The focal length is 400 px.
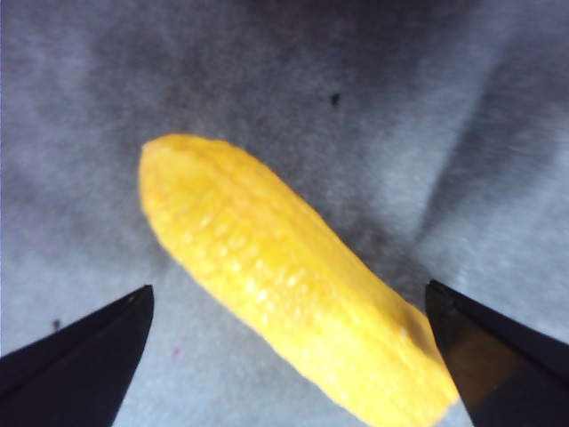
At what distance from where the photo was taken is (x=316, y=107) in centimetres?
12.9

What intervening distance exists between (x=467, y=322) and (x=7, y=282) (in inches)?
5.63

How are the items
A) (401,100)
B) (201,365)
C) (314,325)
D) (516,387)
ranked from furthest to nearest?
1. (201,365)
2. (401,100)
3. (314,325)
4. (516,387)

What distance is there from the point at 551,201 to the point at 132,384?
0.181 metres

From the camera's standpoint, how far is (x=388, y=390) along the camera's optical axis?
0.124 meters

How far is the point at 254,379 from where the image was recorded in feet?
0.566

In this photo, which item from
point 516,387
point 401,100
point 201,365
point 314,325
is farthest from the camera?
point 201,365

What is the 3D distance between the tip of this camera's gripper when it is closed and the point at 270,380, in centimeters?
6.2

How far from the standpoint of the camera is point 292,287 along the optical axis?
10.7 centimetres

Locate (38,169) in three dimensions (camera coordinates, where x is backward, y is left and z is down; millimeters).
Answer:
(-121, 76, -13)

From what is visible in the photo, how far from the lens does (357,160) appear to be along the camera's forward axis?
5.47 inches

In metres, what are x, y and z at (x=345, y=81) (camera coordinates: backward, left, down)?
(-0.127, -0.017, -0.042)

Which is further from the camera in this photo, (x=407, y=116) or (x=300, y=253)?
(x=407, y=116)

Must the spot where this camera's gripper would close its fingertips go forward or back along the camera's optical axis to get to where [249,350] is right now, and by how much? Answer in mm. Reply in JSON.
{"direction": "forward", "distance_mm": 33}

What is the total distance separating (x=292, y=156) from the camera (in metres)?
0.134

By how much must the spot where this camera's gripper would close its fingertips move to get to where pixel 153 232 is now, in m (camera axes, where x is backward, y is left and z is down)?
(-0.003, 0.046, -0.021)

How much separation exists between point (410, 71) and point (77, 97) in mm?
100

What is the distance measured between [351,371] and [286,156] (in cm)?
7.0

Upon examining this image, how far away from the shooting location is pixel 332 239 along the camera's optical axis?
0.379 feet

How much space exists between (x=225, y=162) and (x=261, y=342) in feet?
0.296

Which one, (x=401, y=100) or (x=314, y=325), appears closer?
(x=314, y=325)

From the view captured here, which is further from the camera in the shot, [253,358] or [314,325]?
[253,358]

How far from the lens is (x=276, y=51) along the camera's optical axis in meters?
0.120

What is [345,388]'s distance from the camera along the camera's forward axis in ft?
0.403

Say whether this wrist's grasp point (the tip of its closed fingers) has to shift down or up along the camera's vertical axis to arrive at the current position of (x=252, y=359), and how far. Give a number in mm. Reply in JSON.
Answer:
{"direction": "down", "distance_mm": 34}

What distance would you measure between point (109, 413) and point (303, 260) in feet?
0.210

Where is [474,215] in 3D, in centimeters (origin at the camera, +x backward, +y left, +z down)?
(-15.7, -7.1, 0.1)
